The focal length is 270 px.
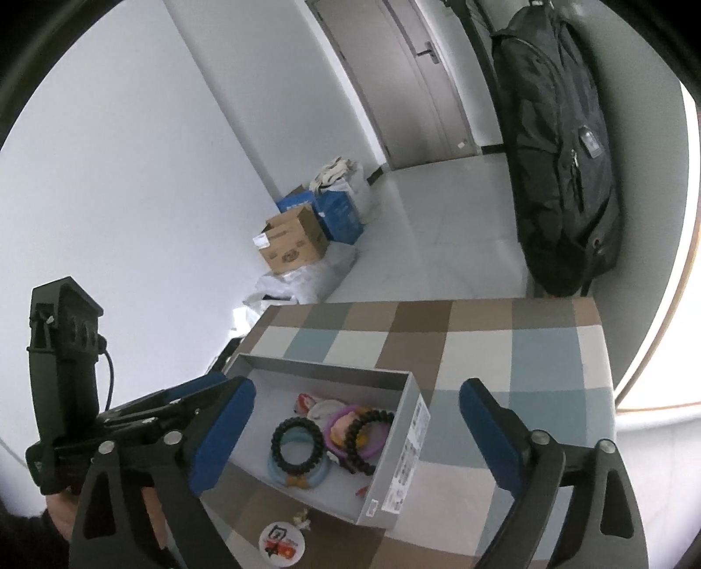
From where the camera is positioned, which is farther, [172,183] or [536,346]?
[172,183]

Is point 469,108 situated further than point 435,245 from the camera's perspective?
Yes

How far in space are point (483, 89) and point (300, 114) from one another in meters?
1.408

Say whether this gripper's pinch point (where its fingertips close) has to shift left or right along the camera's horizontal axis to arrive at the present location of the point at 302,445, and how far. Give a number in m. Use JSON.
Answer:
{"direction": "left", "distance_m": 0.050}

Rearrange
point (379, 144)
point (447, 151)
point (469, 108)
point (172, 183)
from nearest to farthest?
point (172, 183) → point (469, 108) → point (447, 151) → point (379, 144)

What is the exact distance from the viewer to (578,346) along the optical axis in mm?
167

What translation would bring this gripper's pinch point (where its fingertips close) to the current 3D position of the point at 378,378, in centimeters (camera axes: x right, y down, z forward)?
(1.3, 1.4, 4.8)

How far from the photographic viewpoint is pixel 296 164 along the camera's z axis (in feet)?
4.736

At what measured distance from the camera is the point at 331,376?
0.669 feet

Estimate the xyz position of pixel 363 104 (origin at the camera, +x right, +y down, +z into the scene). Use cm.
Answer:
(4.7, -174.2, 189.5)

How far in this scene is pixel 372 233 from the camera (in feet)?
4.783

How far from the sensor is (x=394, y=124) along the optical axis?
1.977 meters

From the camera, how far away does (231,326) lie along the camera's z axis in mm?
1114

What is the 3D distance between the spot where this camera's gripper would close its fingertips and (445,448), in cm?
9.9

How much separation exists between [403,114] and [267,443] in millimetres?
2459

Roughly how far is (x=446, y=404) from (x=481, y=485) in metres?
0.074

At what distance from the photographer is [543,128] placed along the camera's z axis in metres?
0.208

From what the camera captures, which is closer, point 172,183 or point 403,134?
point 172,183

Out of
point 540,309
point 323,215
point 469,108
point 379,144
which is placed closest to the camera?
point 540,309

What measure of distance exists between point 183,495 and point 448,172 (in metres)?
2.152

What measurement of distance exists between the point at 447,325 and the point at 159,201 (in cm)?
111.5

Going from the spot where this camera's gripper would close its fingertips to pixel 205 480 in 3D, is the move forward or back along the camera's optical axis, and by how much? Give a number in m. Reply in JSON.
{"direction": "back", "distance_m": 0.073}

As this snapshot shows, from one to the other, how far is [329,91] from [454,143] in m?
1.121

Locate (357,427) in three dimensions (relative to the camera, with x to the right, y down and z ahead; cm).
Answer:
(-0.1, 8.9, 18.1)

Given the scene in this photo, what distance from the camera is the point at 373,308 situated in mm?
322

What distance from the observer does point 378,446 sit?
0.590 ft

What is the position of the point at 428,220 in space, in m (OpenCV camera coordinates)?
(0.368, -0.435, 1.332)
